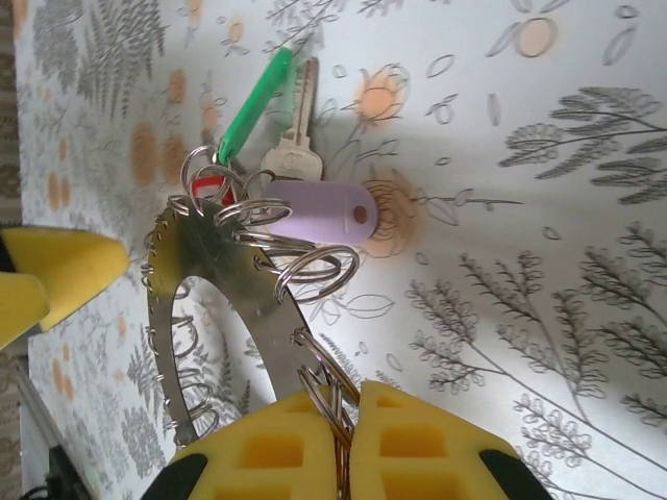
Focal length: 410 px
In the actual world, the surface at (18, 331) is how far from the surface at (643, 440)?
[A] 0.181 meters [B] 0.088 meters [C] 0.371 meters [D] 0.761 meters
A
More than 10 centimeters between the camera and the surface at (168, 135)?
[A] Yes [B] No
A
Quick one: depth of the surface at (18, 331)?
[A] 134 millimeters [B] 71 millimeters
A
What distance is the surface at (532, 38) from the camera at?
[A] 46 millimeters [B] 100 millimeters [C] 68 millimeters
B
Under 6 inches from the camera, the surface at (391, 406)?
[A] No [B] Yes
B
